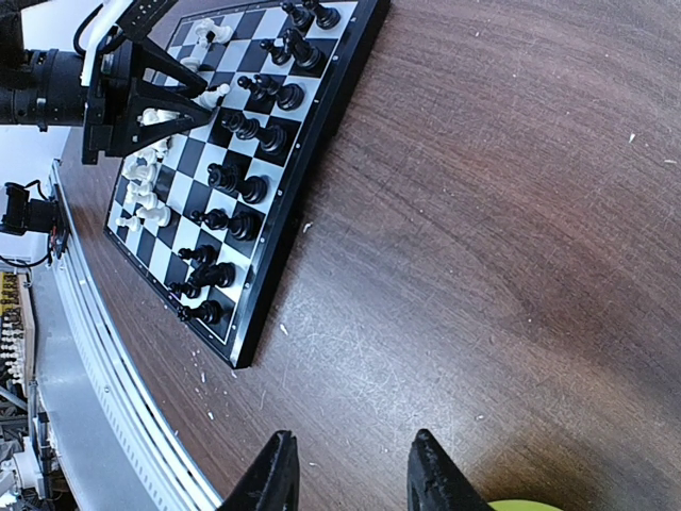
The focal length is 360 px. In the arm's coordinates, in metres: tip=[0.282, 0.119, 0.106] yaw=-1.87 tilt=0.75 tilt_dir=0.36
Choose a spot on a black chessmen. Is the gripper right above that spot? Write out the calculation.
Black chessmen: pixel (327, 16)
Going straight down, the gripper lands at: (444, 381)
Error right in the picture ≈ -0.051 m
Error up in the picture ≈ 0.228 m
Picture right, in the arm's axes = (cos(yaw), sin(yaw)) = (cos(-1.87), sin(-1.87)) = (-0.295, -0.956)
Picture up, in the arm's axes = (-sin(yaw), cos(yaw)) = (0.956, -0.295)
Move = error right × picture right + error up × picture up = -0.051 × (-0.295, -0.956) + 0.228 × (0.956, -0.295) = (0.233, -0.019) m
Target = tip + move = (0.282, 0.119) + (0.233, -0.019) = (0.515, 0.100) m
Length of the move = √(0.233² + (-0.019)²) = 0.234 m
Lined up (within 0.02 m)? 0.234 ≥ 0.02, so no
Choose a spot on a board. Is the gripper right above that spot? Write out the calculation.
Board: pixel (152, 247)
Going straight down, the gripper lands at: (444, 381)
Error right in the picture ≈ -0.253 m
Error up in the picture ≈ 0.093 m
Picture right, in the arm's axes = (cos(yaw), sin(yaw)) = (cos(-1.87), sin(-1.87)) = (-0.295, -0.956)
Picture up, in the arm's axes = (-sin(yaw), cos(yaw)) = (0.956, -0.295)
Move = error right × picture right + error up × picture up = -0.253 × (-0.295, -0.956) + 0.093 × (0.956, -0.295) = (0.164, 0.214) m
Target = tip + move = (0.282, 0.119) + (0.164, 0.214) = (0.446, 0.333) m
Length of the move = √(0.164² + 0.214²) = 0.270 m
Lined up (within 0.02 m)? 0.270 ≥ 0.02, so no
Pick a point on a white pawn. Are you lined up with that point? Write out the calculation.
White pawn: pixel (160, 215)
Going straight down, the gripper lands at: (444, 381)
Error right in the picture ≈ -0.223 m
Error up in the picture ≈ 0.115 m
Picture right, in the arm's axes = (cos(yaw), sin(yaw)) = (cos(-1.87), sin(-1.87)) = (-0.295, -0.956)
Picture up, in the arm's axes = (-sin(yaw), cos(yaw)) = (0.956, -0.295)
Move = error right × picture right + error up × picture up = -0.223 × (-0.295, -0.956) + 0.115 × (0.956, -0.295) = (0.176, 0.179) m
Target = tip + move = (0.282, 0.119) + (0.176, 0.179) = (0.458, 0.298) m
Length of the move = √(0.176² + 0.179²) = 0.251 m
Lined up (within 0.02 m)? 0.251 ≥ 0.02, so no
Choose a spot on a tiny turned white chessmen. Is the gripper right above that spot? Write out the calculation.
Tiny turned white chessmen: pixel (206, 27)
Going straight down, the gripper lands at: (444, 381)
Error right in the picture ≈ -0.189 m
Error up in the picture ≈ 0.301 m
Picture right, in the arm's axes = (cos(yaw), sin(yaw)) = (cos(-1.87), sin(-1.87)) = (-0.295, -0.956)
Picture up, in the arm's axes = (-sin(yaw), cos(yaw)) = (0.956, -0.295)
Move = error right × picture right + error up × picture up = -0.189 × (-0.295, -0.956) + 0.301 × (0.956, -0.295) = (0.344, 0.092) m
Target = tip + move = (0.282, 0.119) + (0.344, 0.092) = (0.626, 0.211) m
Length of the move = √(0.344² + 0.092²) = 0.356 m
Lined up (within 0.02 m)? 0.356 ≥ 0.02, so no
